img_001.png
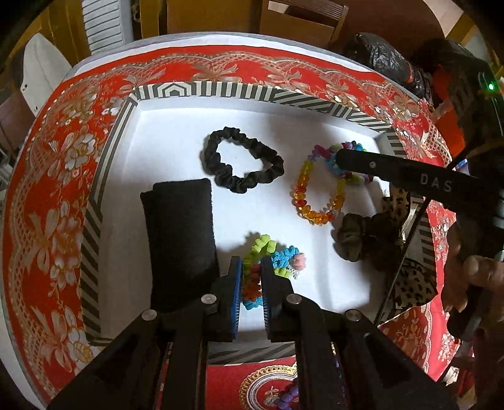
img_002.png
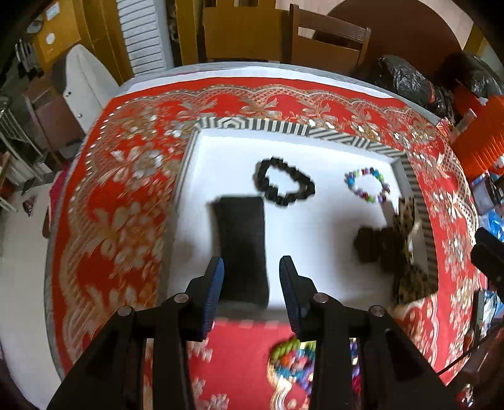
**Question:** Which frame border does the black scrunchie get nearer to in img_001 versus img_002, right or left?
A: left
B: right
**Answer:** A

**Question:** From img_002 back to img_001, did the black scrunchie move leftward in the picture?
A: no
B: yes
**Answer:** B

